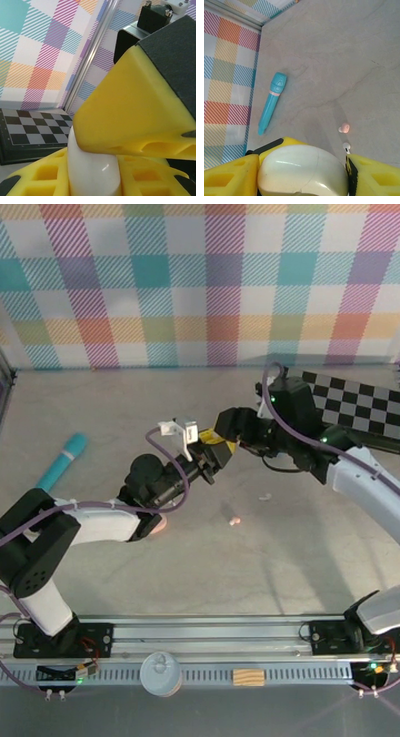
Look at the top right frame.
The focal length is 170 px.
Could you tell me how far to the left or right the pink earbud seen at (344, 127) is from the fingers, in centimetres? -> Right 9.2 cm
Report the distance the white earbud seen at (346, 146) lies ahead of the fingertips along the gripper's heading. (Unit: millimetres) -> 196 mm
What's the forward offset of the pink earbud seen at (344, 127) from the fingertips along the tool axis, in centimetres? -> 21.8 cm
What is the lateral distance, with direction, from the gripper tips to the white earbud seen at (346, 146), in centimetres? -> Right 9.5 cm
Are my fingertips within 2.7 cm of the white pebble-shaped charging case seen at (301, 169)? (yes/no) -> Yes
